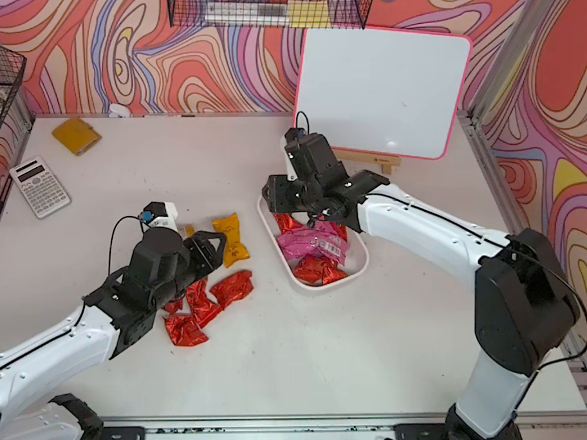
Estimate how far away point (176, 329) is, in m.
0.847
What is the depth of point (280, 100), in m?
1.241
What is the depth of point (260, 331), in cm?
88.0
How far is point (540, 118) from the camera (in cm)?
101.0
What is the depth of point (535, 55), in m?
1.036
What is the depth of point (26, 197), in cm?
104.8
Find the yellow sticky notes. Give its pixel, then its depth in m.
(304, 13), 0.836 m
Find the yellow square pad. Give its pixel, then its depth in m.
(78, 136), 1.180 m
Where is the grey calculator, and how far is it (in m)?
(38, 185), 1.068 m
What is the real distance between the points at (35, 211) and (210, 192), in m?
0.384
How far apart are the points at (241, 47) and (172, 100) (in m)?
0.241
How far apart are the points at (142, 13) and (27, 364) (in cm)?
77.5
